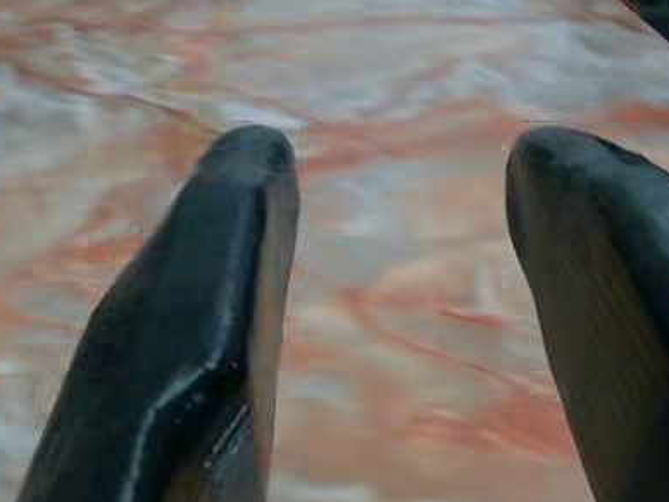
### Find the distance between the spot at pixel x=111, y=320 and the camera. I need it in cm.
Roughly 6.3 cm.

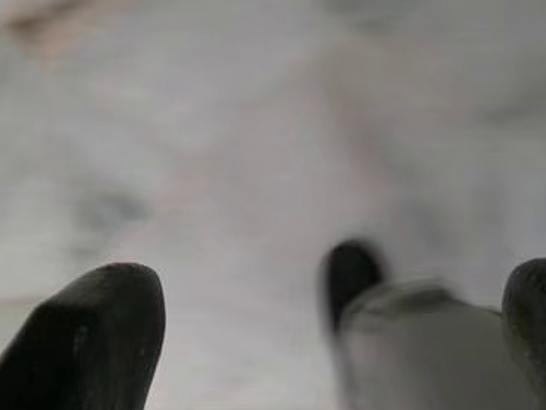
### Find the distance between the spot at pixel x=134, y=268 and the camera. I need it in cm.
Roughly 10.0 cm.

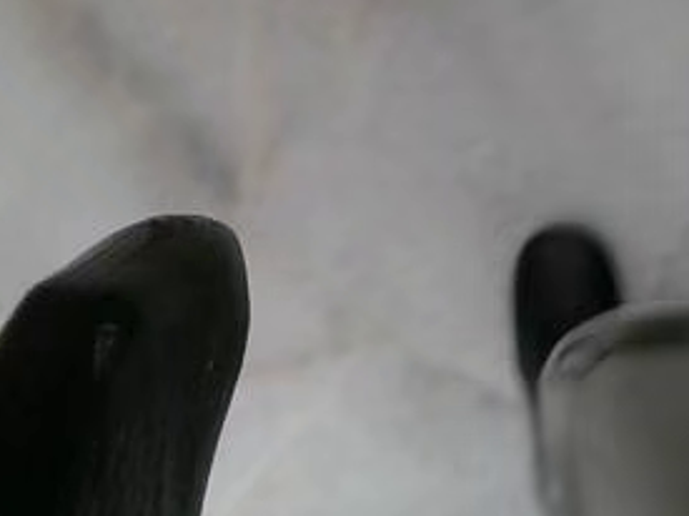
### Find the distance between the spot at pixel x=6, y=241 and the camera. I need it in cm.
Roughly 72.2 cm.

